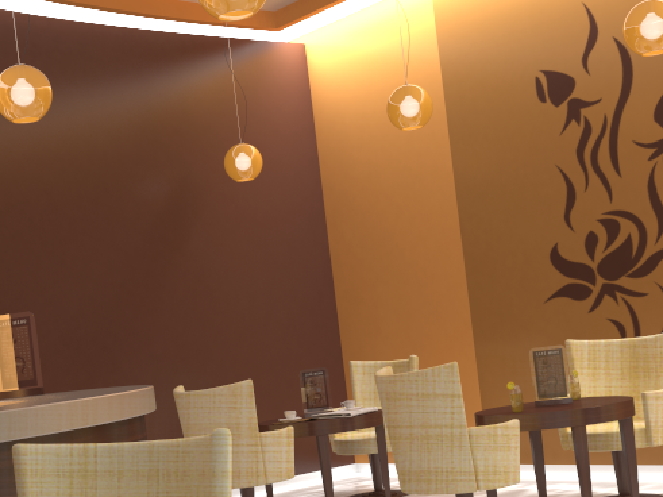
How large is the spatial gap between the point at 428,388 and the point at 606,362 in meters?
2.16

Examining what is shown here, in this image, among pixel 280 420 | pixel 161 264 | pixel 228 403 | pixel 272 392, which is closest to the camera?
pixel 228 403

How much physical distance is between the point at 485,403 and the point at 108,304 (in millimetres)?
2980

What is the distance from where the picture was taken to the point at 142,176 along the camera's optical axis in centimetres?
927

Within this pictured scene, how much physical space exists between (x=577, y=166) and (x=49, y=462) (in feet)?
19.8

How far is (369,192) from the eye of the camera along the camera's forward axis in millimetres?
10149

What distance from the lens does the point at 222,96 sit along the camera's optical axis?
9.98 m

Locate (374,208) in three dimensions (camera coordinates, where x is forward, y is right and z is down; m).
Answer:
(10.11, 0.35, -0.33)

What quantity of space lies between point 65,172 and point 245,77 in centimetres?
209

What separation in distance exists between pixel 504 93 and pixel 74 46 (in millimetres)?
3197

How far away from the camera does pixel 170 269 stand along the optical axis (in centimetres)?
934

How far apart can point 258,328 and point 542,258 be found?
243cm

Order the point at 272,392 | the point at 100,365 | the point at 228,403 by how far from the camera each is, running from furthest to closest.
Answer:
the point at 272,392 → the point at 100,365 → the point at 228,403

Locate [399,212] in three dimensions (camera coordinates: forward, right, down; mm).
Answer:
(9903, 543, -285)

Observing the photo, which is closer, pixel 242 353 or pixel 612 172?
pixel 612 172

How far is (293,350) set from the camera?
398 inches

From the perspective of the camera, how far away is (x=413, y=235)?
9.79 metres

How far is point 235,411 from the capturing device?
24.0ft

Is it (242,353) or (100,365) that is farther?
(242,353)

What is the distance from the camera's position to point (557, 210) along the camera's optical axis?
8.74 metres

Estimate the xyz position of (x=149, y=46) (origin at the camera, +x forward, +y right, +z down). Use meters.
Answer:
(9.51, -1.44, -1.59)

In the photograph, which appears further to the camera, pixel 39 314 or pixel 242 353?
pixel 242 353

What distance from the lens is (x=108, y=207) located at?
897 cm
